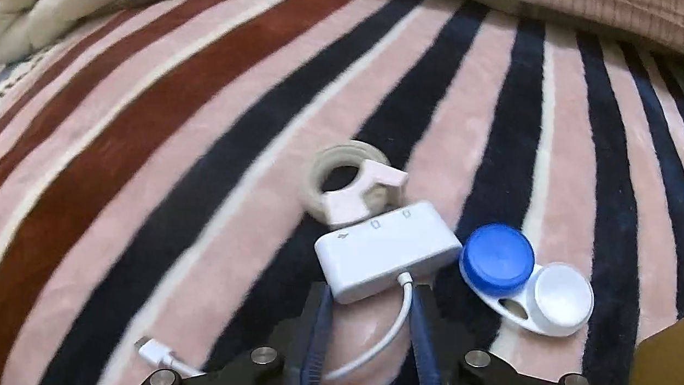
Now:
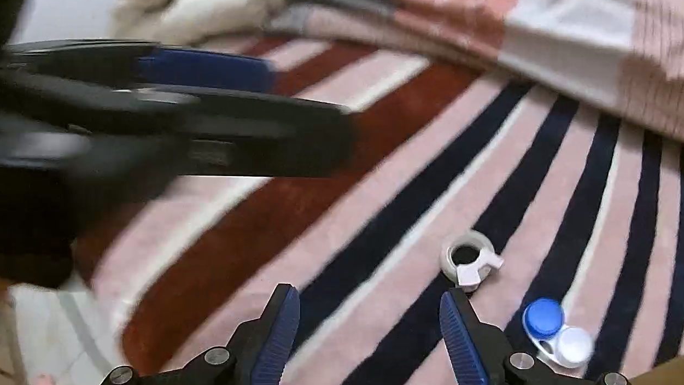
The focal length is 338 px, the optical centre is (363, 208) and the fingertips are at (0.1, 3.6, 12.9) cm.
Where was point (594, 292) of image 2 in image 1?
[567, 207]
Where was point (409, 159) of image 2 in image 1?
[261, 78]
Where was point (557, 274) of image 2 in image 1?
[504, 186]
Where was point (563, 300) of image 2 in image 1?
[523, 225]
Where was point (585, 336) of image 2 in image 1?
[575, 278]
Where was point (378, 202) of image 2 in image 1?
[213, 133]
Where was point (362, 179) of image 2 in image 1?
[196, 113]
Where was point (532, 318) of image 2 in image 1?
[477, 262]
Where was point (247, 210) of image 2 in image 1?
[62, 184]
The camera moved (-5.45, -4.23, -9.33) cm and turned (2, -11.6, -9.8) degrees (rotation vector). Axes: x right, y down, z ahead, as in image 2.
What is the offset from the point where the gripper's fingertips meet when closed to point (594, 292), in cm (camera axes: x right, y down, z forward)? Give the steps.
Same point in image 1: (567, 207)
Lens distortion: too large to triangulate
Estimated depth ≈ 22.1 cm
Right of the camera ≈ 18.7 cm
Down from the camera ≈ 6.8 cm
Offset = (right, down, depth) - fingertips = (18.7, 6.8, 22.1) - (0.1, 3.6, 12.9) = (18.6, 3.2, 9.2) cm
Between the fingers? no
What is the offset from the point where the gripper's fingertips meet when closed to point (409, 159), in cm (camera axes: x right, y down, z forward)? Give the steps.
Same point in image 1: (261, 78)
Lens distortion: too large to triangulate
Estimated depth ≈ 31.8 cm
Right of the camera = (x - centre x) × depth / focal length = (409 - 363) × 31.8 / 338 = 4.3 cm
Down from the camera = (y - centre y) × depth / focal length = (159 - 208) × 31.8 / 338 = -4.6 cm
Offset = (right, down, depth) - fingertips = (4.3, -4.6, 31.8) - (0.1, 3.6, 12.9) = (4.2, -8.2, 18.9) cm
Between the fingers? no
